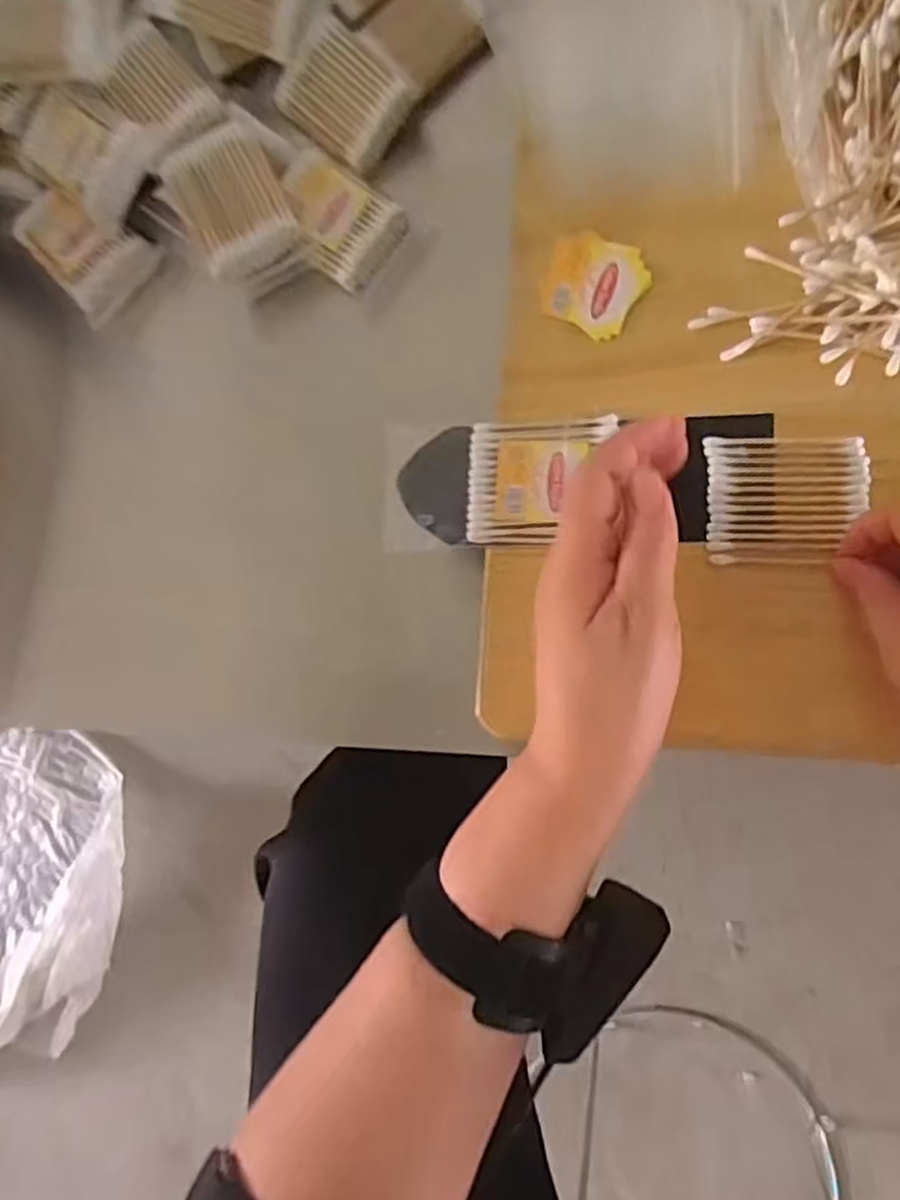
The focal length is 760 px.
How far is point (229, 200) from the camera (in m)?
0.435
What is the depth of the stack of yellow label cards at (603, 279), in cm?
38.1
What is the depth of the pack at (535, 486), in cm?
36.8
